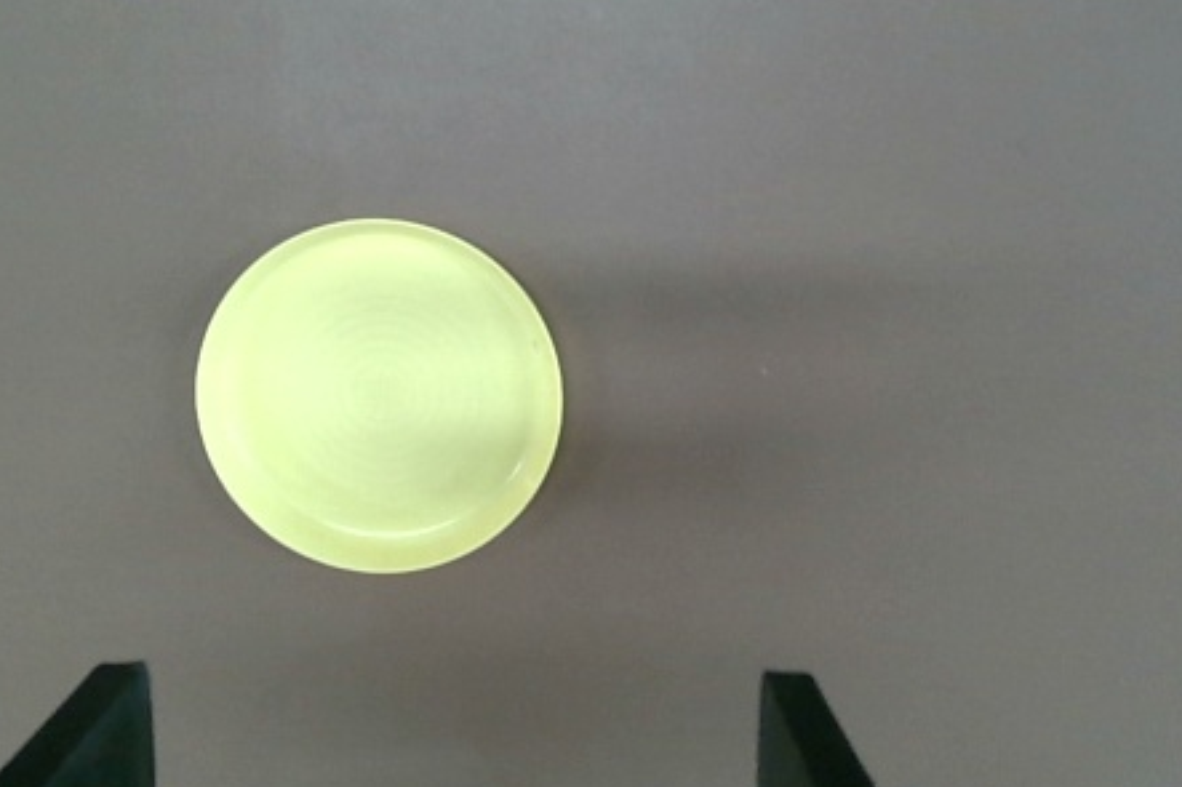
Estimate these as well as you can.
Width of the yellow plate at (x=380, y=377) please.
about 18.6 centimeters

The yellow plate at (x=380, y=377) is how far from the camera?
about 53.6 centimeters

